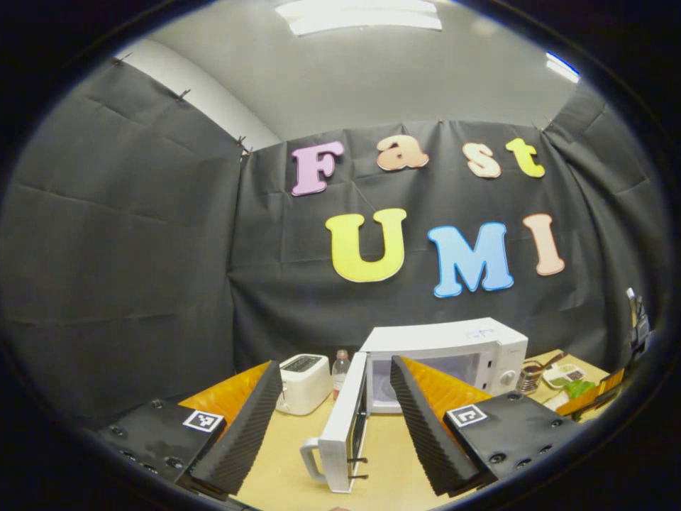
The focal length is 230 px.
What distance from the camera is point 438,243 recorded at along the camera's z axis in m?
0.874

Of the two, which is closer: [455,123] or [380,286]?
[380,286]

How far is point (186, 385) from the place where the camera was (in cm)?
59.9

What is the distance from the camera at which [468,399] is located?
0.248ft

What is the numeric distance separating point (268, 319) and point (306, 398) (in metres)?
0.490

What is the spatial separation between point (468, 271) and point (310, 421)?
0.840 metres

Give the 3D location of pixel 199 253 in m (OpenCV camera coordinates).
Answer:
(-0.619, -0.015, 0.863)

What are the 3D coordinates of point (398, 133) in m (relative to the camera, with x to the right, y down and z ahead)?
(0.334, -0.785, 1.091)

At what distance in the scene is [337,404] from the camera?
0.900 feet

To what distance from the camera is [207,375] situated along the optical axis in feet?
2.345

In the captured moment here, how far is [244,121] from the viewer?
1.981 m

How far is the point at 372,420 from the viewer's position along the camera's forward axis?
486mm

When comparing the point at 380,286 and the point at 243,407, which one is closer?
the point at 243,407

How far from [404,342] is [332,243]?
57.2 cm

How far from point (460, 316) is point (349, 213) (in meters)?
0.695

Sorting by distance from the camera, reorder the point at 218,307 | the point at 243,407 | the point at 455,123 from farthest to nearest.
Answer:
the point at 455,123
the point at 218,307
the point at 243,407

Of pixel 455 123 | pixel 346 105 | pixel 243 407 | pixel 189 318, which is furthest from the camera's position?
pixel 346 105

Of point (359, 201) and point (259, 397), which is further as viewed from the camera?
point (359, 201)

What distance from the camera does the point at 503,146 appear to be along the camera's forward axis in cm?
90.2

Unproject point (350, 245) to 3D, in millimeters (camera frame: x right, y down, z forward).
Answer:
(43, -49, 951)

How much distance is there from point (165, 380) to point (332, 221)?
104.5cm

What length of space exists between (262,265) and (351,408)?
0.863m

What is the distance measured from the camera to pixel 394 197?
0.980 meters
